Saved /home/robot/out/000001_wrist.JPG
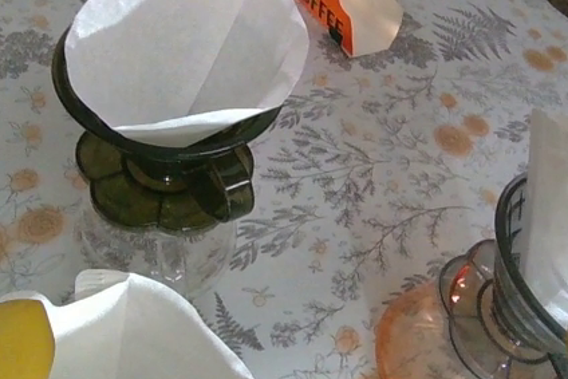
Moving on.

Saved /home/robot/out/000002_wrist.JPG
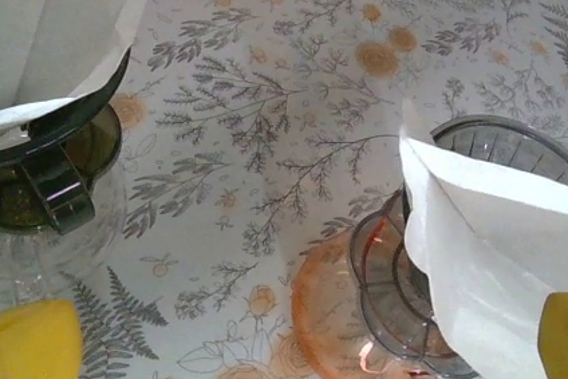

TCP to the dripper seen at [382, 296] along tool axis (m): 0.123
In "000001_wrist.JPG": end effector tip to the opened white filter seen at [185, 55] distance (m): 0.199
